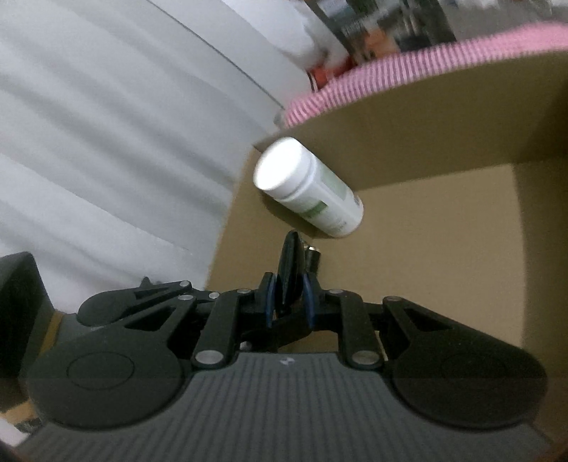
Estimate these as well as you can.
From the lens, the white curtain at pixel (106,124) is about 79.5cm away.
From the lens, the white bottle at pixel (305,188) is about 21.5cm away.
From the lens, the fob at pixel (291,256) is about 14.0cm away.
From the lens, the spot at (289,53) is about 109.9cm away.
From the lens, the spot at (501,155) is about 16.9cm away.
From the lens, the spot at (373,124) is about 19.8cm away.
